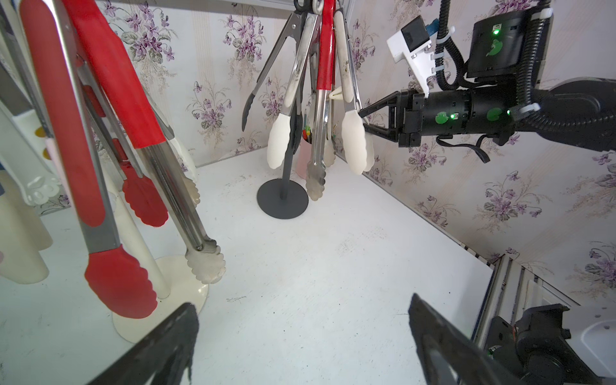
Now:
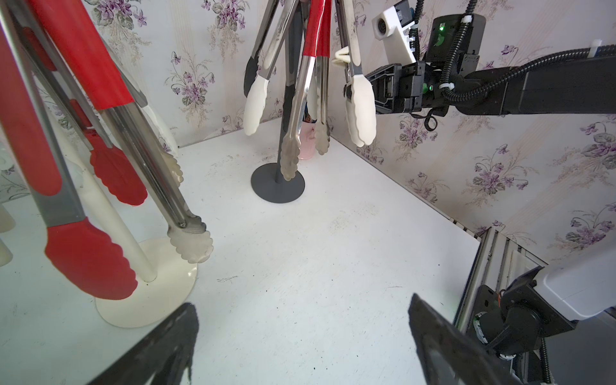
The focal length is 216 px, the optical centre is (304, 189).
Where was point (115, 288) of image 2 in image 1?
[138, 308]
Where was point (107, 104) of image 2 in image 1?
[144, 143]
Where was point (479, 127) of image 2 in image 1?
[488, 154]
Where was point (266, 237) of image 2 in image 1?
[275, 258]
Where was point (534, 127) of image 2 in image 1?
[545, 155]
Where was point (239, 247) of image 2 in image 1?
[248, 267]
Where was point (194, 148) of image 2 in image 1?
[209, 168]
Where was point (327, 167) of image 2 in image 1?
[335, 188]
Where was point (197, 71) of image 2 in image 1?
[216, 98]
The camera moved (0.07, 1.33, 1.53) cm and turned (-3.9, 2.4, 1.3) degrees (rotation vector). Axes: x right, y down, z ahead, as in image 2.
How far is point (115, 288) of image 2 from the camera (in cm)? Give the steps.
Match in image 1: (138, 308)
Lens distortion: small, but non-square pixels can throw off triangulation
Depth ≈ 16.6 cm
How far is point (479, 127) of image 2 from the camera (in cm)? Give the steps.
Match in image 1: (488, 154)
Lens distortion: small
With the camera's turn undone = (488, 154) rotated by (3.9, -2.4, -1.3) degrees = (474, 136)
Parallax in y = 136 - 127 = 9 px, too small to triangulate
Depth ≈ 55.9 cm
